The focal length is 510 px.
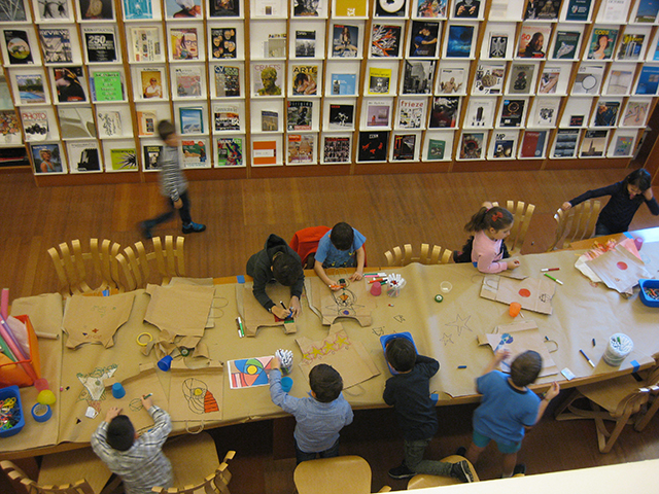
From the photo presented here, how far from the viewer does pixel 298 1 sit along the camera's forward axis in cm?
490

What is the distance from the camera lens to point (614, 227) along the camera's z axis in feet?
14.5

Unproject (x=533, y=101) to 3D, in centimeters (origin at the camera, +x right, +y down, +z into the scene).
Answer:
(231, -165, 580)

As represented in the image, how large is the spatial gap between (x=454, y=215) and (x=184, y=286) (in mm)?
3161

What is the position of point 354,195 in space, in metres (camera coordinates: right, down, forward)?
(0.28, -0.58, 5.68)

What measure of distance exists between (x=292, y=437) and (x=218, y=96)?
11.6 ft

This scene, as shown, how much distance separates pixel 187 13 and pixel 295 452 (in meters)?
3.99

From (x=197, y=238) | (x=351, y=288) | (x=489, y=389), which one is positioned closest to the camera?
(x=489, y=389)

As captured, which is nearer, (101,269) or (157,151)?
(101,269)

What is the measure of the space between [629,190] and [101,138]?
4967 mm

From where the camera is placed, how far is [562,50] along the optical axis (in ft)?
18.0

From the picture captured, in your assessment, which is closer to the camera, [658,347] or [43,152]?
[658,347]

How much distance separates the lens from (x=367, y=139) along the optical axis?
19.0ft

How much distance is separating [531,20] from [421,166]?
1867 millimetres

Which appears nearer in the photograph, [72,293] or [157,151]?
[72,293]

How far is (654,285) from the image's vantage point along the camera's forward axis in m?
3.58

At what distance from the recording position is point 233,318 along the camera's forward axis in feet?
10.9

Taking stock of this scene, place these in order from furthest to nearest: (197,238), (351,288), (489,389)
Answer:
(197,238) > (351,288) > (489,389)

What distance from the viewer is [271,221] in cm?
530

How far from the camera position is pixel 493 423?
9.55ft

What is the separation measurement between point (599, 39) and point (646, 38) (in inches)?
20.5

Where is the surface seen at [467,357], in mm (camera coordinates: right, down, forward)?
(850, 679, 3143)

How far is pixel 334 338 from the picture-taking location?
3.23 m
